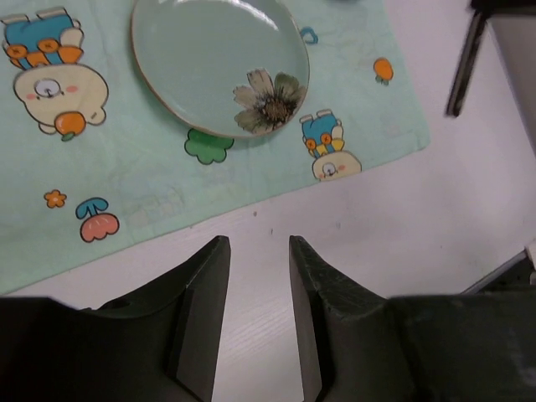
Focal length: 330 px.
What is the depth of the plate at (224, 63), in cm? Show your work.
True size ≈ 19.1 cm
Edge pixels: (140, 69), (308, 69)
Size in the image = 308 - 140 = 168 px
Distance from the camera = focal length * true size / size in the image = 330 * 19.1 / 168 = 37.5 cm
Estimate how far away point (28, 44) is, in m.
0.288
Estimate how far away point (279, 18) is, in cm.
39.4
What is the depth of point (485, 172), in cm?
53.3
